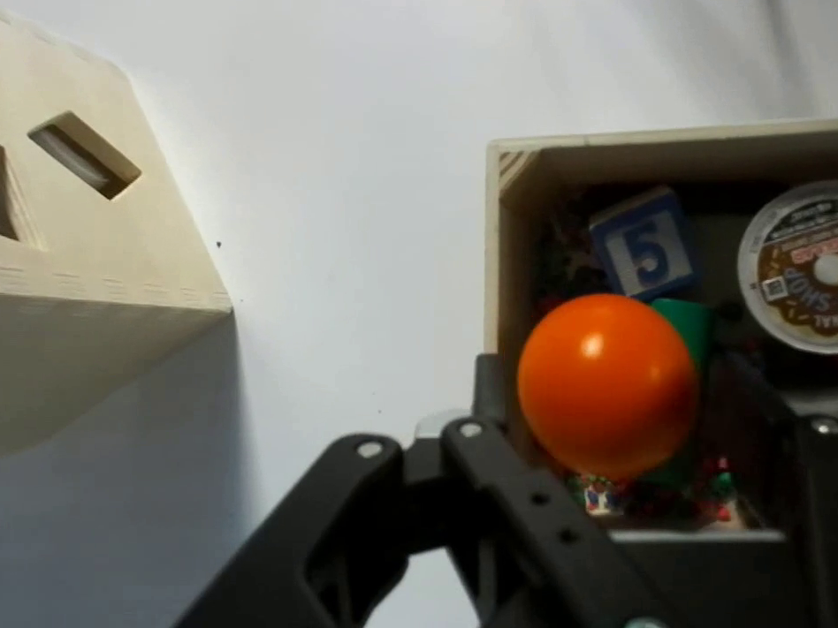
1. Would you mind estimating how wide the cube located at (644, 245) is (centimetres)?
about 2.9 centimetres
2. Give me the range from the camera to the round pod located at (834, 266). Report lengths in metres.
about 0.182 metres
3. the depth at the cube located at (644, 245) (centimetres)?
about 20.7 centimetres
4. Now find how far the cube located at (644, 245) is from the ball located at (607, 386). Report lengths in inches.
about 2.5 inches
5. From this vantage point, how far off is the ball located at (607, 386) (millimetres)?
about 162 millimetres
